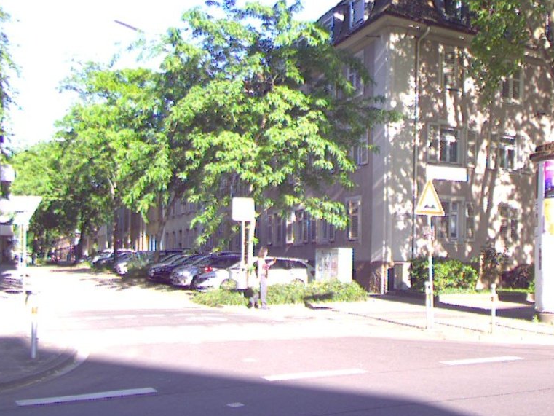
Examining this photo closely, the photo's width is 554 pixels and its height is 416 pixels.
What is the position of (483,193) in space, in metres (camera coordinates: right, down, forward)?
(8.67, -0.56, 30.05)

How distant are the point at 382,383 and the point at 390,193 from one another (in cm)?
1954

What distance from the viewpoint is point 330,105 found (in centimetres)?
2422

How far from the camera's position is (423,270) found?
25.0 metres

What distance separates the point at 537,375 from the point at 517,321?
6560 millimetres

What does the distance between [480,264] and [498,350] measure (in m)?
17.1

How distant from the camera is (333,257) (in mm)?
24504

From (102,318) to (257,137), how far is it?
11.1 m

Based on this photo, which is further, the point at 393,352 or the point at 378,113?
the point at 378,113

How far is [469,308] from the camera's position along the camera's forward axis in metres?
18.6

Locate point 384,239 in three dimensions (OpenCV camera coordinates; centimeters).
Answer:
(413, 117, 2740)

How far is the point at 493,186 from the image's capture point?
3034cm

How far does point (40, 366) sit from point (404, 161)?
2069 centimetres

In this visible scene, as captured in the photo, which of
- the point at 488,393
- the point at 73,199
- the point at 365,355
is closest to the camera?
the point at 488,393

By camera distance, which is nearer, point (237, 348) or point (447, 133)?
point (237, 348)

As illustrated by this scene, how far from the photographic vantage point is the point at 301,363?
31.7 feet

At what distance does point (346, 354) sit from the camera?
1051 cm

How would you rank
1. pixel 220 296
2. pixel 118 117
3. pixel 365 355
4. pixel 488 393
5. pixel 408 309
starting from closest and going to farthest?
pixel 488 393, pixel 365 355, pixel 408 309, pixel 220 296, pixel 118 117

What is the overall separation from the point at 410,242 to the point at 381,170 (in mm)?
2964

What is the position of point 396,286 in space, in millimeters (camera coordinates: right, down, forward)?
(4394, 2773, 26152)

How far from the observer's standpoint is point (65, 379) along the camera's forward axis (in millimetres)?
8592

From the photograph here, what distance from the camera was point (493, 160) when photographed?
30.3 m

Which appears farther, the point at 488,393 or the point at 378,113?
the point at 378,113
